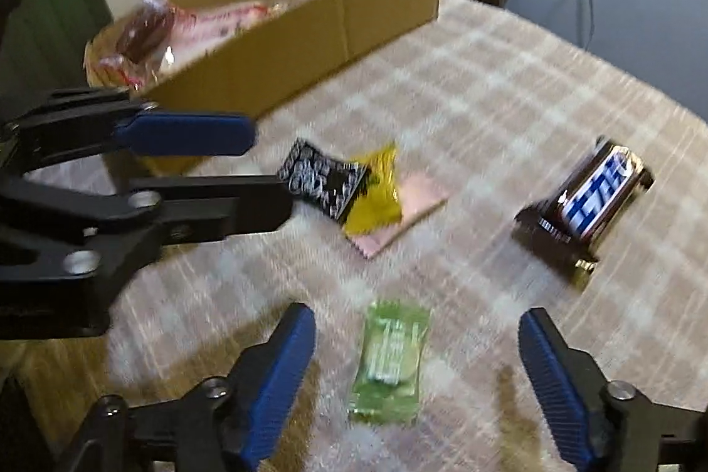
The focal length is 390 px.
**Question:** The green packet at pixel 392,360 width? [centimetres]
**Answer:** About 2.3 centimetres, judging by the image.

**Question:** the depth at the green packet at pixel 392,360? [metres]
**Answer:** Close to 0.137 metres.

